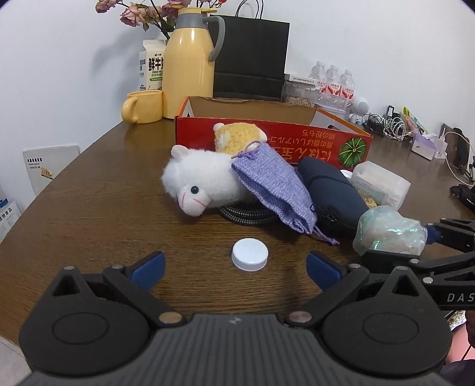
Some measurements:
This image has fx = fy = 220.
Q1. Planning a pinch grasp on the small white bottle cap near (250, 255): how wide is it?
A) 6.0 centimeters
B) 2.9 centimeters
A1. B) 2.9 centimeters

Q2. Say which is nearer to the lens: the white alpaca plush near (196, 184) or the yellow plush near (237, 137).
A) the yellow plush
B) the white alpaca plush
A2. B) the white alpaca plush

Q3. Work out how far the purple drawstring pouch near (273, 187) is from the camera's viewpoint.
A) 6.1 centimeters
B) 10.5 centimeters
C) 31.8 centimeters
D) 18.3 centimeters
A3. D) 18.3 centimeters

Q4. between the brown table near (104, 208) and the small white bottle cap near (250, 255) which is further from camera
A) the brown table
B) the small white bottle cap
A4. A) the brown table

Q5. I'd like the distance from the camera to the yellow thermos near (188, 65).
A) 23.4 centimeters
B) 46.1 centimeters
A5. B) 46.1 centimeters

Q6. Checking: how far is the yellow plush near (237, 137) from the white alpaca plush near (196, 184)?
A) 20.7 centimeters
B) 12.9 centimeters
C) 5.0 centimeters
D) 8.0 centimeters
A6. D) 8.0 centimeters

